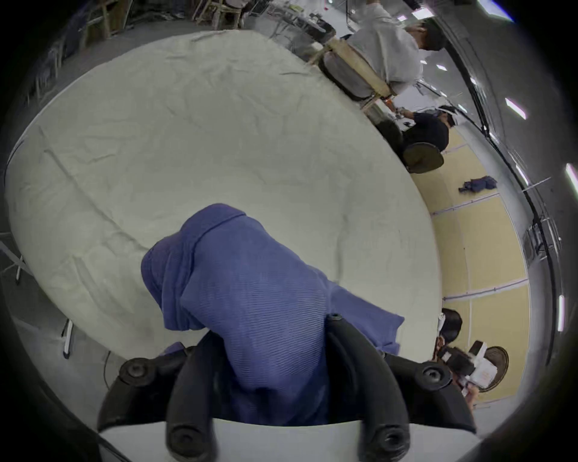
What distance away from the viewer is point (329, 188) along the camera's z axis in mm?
345

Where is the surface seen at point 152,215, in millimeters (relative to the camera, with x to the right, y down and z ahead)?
(-156, -19, 155)

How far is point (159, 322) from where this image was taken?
13.4cm

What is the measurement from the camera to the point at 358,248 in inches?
13.88

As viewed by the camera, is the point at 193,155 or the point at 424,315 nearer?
the point at 193,155

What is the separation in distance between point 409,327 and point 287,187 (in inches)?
25.16

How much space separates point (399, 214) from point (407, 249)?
147 millimetres

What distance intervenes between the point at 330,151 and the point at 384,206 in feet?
0.869

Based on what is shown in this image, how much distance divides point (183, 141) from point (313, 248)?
26.1 centimetres

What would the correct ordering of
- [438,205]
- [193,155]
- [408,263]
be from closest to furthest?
[193,155] < [408,263] < [438,205]

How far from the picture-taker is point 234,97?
0.260 m

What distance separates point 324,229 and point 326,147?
8.73 inches

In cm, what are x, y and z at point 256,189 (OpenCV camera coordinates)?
(-4.9, -6.3, 24.3)

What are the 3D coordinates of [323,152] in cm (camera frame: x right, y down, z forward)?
(8.1, -18.8, 37.2)

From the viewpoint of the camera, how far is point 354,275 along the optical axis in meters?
0.325

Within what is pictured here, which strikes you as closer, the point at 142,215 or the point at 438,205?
the point at 142,215

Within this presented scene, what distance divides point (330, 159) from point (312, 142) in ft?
0.193

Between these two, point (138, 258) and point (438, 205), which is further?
point (438, 205)

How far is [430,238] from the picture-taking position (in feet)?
3.341

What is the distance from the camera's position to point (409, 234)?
61.7 cm

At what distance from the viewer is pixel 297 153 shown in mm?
316

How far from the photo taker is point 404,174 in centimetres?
91.6

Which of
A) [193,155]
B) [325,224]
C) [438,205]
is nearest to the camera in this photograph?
[193,155]
